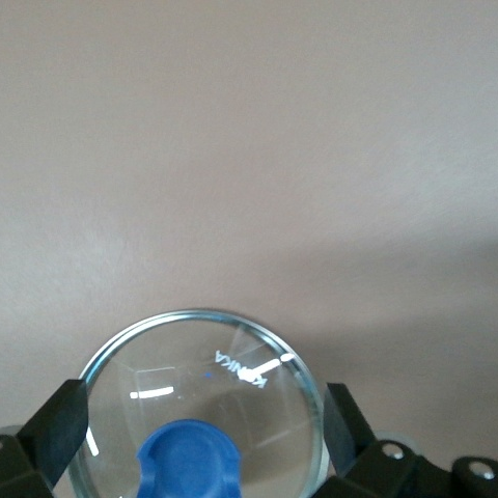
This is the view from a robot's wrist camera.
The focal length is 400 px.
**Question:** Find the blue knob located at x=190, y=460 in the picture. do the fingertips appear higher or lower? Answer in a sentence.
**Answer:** In the picture, the fingertips appear higher than the blue knob located at x=190, y=460.

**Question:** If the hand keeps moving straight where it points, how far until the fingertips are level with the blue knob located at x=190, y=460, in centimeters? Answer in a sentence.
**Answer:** In the gripper's forward direction, the gap from the tips to the blue knob located at x=190, y=460 measures 4.7 centimetres.

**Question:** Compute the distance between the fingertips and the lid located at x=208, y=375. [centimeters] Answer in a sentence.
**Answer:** From the fingertips, the distance to the lid located at x=208, y=375 comes to 10.3 centimetres.

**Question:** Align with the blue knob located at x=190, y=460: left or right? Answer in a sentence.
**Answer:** Relative to my fingers, the blue knob located at x=190, y=460 is on my left.

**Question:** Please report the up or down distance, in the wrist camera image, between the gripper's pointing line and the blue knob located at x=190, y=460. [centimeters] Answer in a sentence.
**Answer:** According to the wrist camera, the blue knob located at x=190, y=460 sits relative to the claw's center line at 5.4 centimetres down.

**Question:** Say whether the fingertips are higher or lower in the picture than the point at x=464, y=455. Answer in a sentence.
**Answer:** In the picture, the fingertips appear higher than the point at x=464, y=455.

